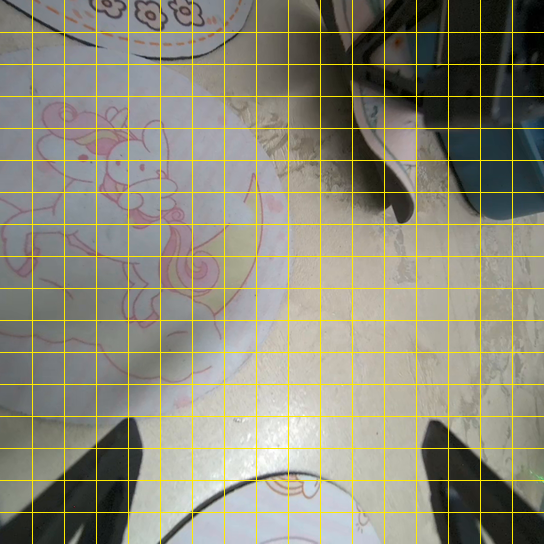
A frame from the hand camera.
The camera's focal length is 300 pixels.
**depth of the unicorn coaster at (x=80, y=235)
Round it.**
6 inches

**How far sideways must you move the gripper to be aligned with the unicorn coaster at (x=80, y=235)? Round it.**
4 inches left

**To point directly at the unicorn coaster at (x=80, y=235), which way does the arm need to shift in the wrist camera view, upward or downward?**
up

